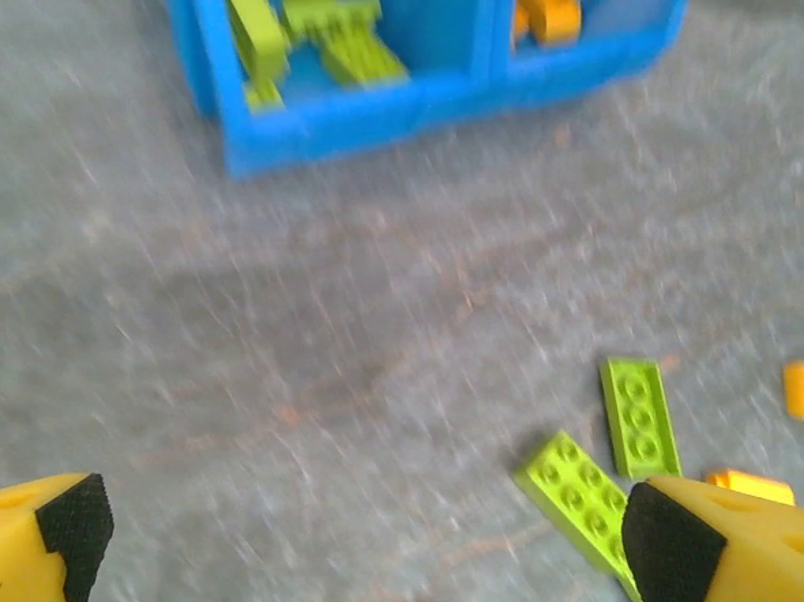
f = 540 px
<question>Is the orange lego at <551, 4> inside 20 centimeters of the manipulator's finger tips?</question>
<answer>No</answer>
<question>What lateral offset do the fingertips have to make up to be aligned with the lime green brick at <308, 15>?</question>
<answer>Left by 3.8 centimeters</answer>
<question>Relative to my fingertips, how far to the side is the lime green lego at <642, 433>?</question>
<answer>Right by 15.1 centimeters</answer>
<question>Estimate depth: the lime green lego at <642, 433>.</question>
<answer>29.4 centimeters</answer>
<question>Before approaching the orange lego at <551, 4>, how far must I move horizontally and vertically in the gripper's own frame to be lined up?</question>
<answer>Right by 13.1 centimeters, then up by 9.9 centimeters</answer>
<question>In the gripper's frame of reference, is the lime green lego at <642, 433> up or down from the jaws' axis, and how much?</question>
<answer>Down by 12.1 centimeters</answer>
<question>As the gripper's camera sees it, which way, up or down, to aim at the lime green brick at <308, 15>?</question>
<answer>Up</answer>
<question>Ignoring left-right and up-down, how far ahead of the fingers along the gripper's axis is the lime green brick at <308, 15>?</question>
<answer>30.1 centimeters</answer>
